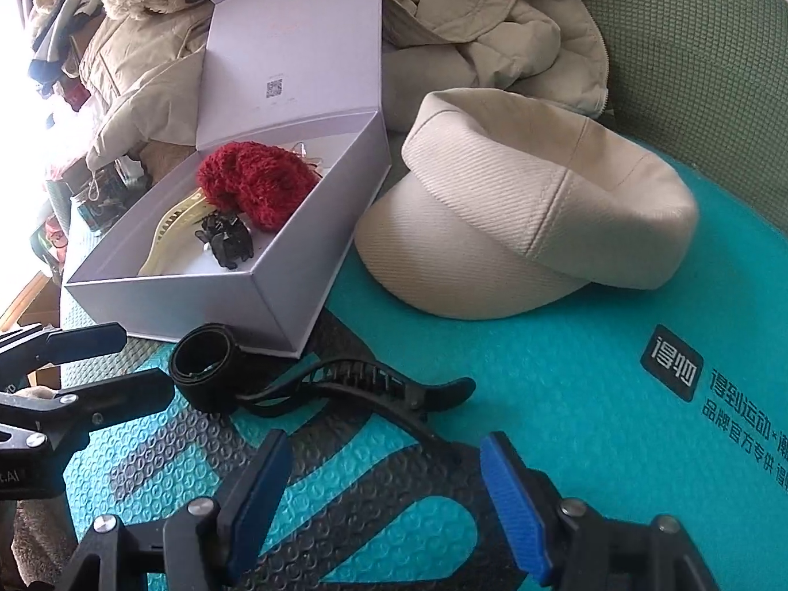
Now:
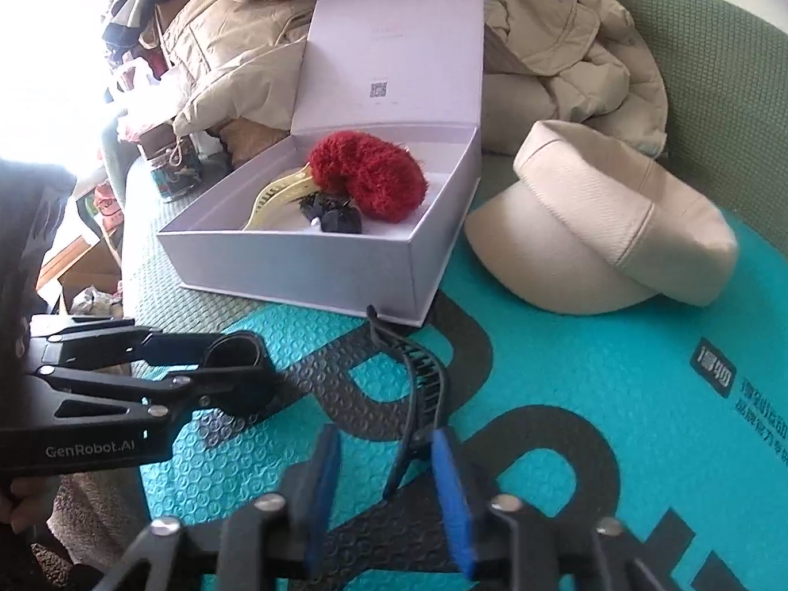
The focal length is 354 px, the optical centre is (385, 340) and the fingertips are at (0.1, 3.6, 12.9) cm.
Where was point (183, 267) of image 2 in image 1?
[93, 314]
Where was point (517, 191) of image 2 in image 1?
[407, 179]
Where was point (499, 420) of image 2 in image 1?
[382, 464]
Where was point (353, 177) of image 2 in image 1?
[238, 192]
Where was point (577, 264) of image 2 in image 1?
[478, 259]
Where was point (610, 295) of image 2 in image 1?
[524, 292]
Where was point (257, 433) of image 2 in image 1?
[153, 486]
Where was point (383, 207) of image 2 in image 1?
[269, 220]
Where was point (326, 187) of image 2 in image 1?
[219, 205]
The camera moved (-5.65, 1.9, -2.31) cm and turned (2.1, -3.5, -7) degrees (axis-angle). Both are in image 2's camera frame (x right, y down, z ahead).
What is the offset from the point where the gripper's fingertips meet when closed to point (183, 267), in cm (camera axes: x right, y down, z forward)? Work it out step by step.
Match in image 1: (93, 314)
Lens distortion: too large to triangulate
Depth ≈ 26.0 cm
Right of the camera ≈ -17.1 cm
Down from the camera ≈ -6.2 cm
Offset = (right, down, depth) - fingertips = (-17.1, -6.2, 26.0) - (0.1, 3.6, 12.9) = (-17.2, -9.8, 13.1) cm
Is that point where the fingertips would close? no
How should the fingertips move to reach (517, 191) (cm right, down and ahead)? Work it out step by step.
Match in image 1: (407, 179)
Lens distortion: too large to triangulate
Depth ≈ 22.6 cm
Right of the camera ≈ 9.5 cm
Down from the camera ≈ -10.8 cm
Offset = (right, down, depth) - fingertips = (9.5, -10.8, 22.6) - (0.1, 3.6, 12.9) = (9.4, -14.4, 9.7) cm
Is that point where the fingertips would close? no
